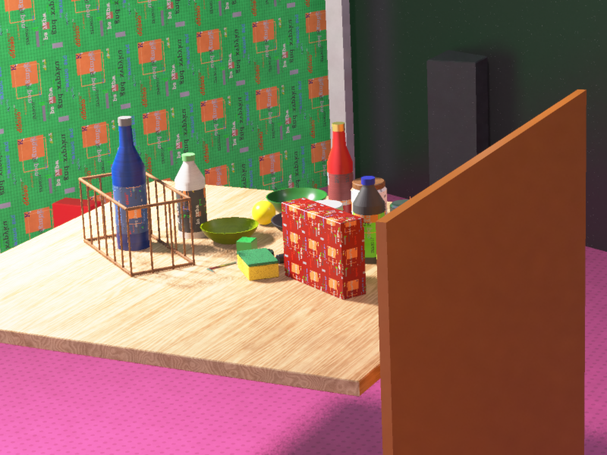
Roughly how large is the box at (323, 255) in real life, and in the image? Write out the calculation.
Real size ≈ 18.3 cm
Endpoints: (322, 204), (325, 292)
Size in the image = √((325 − 322)² + (292 − 204)²) = 88 px
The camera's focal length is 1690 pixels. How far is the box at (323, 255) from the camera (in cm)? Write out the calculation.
Distance from the camera = focal length × real size / size in the image = 1690 × 18.3 / 88 = 351.4 cm
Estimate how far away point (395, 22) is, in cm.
691.9
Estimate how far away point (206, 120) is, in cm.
685.8
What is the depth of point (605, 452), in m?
4.582
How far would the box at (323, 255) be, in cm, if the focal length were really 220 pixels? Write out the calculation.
Distance from the camera = focal length × real size / size in the image = 220 × 18.3 / 88 = 45.8 cm
